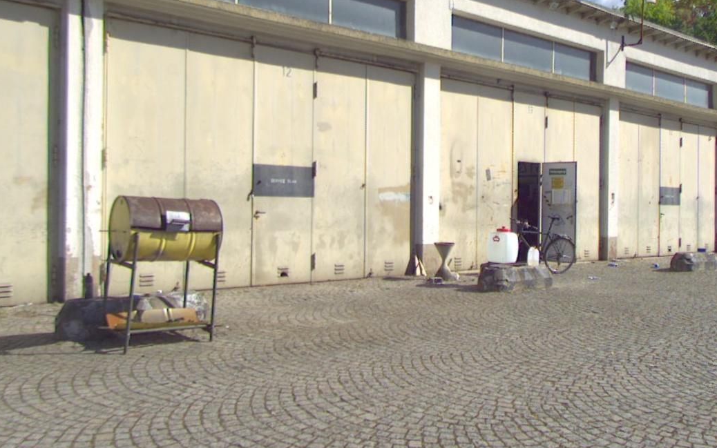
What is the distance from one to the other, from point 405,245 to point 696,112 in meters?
10.9

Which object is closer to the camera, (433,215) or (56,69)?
(56,69)

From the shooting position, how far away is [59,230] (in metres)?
8.68

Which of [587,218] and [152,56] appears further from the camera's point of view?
[587,218]

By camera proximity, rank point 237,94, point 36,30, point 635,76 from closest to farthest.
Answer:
point 36,30, point 237,94, point 635,76

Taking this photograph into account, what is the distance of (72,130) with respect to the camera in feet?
28.2

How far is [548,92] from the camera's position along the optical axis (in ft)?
47.7

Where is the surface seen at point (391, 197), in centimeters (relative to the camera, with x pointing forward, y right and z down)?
(1194, 57, -46)

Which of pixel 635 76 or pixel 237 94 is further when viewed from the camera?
pixel 635 76

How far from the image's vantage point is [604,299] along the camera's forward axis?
9.65 m

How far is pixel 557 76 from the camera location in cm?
1415

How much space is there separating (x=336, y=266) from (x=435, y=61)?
13.3 ft

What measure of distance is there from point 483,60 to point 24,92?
7760 millimetres

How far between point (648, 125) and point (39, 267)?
14.5 metres

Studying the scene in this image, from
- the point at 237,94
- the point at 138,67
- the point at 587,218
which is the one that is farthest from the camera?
the point at 587,218

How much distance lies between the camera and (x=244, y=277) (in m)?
10.3

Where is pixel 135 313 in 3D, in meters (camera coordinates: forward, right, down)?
(6.66, -2.12, 0.81)

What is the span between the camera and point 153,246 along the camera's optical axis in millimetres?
6239

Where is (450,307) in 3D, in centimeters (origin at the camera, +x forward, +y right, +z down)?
(884, 119, 104)

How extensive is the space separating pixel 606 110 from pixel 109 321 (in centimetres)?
1295

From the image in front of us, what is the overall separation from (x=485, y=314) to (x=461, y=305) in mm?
585

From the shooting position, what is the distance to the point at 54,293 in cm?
867

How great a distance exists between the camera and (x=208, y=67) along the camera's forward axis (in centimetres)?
981
